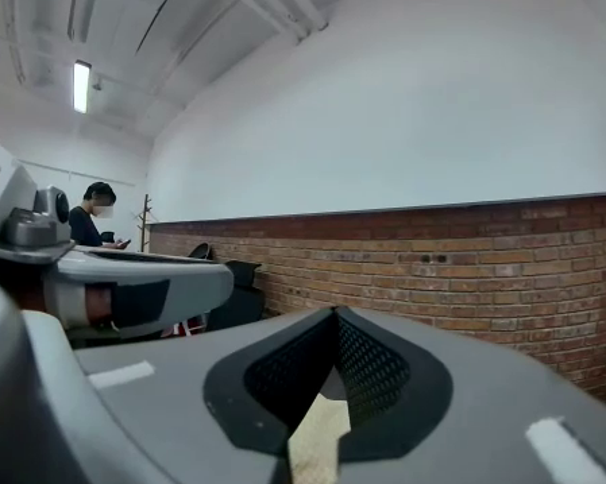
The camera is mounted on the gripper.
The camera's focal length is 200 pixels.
how far is it the surface at (346, 240) to the surface at (501, 62)
Report lengths in inches. Answer in JSON.
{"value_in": 46.1}

What's the distance to the surface at (477, 58) from the camera position? Report lengths in inches. Answer in JSON.
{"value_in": 18.3}

So which is further, the surface at (501, 62) or the surface at (347, 43)? Answer in JSON.
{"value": "surface at (347, 43)"}

Is it more than 50 in from the camera to the surface at (339, 148)? Answer in JSON.
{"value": false}

If I'm looking through this camera, how far away is the surface at (312, 18)? Report lengths in inches. Answer in JSON.
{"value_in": 35.4}

So how far away from us is the surface at (346, 240) in this picture? Report lengths in inches. Answer in JSON.
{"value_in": 41.8}

Find the distance between the surface at (329, 295) and the camera. Report lengths in inches. Answer in JSON.
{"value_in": 44.8}

What distance is there between the surface at (329, 295) and the surface at (347, 43)? Report lengths in inches. Answer in JSON.
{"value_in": 60.6}

